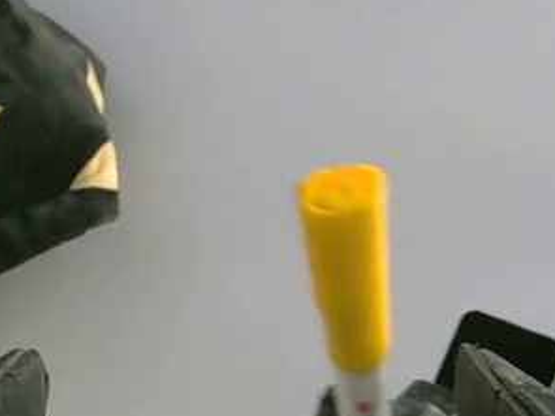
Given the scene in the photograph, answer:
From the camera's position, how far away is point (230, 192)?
0.763 meters

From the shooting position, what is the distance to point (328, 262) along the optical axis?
0.402 ft

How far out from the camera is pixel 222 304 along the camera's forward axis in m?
0.756

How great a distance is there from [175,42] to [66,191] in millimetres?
203

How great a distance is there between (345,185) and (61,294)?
679 mm

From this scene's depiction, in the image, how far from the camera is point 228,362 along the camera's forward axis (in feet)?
2.467

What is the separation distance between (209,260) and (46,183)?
0.182 metres

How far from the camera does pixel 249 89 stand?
770mm

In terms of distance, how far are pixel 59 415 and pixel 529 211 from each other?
47.7 centimetres

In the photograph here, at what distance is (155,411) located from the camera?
749mm

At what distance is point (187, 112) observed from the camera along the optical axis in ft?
2.524

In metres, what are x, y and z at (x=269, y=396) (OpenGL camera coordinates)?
(-0.008, -0.176, -0.749)

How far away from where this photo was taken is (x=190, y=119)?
769 millimetres

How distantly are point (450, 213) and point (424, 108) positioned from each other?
10.0 centimetres

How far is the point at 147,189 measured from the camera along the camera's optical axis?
0.765 metres

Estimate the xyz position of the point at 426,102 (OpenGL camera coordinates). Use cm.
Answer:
(13.6, 9.6, -76.5)

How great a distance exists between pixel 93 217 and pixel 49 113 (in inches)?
3.47

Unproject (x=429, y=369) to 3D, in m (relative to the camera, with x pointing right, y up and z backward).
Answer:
(0.139, -0.149, -0.743)
